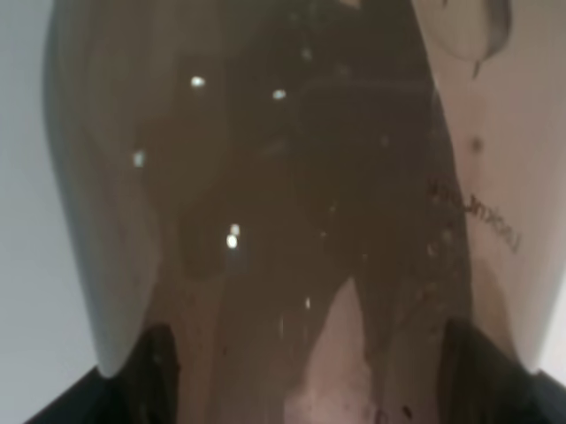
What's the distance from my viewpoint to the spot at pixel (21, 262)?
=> 24.5 cm.
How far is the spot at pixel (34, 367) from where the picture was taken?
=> 24.4 cm.
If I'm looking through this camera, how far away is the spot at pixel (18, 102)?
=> 24.6 cm.
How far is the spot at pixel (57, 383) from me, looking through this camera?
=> 24.1 cm.
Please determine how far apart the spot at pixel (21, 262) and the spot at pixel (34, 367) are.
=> 4.7 cm.
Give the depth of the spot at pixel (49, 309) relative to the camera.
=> 24.5 cm.
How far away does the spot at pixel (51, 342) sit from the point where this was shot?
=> 24.5 cm.
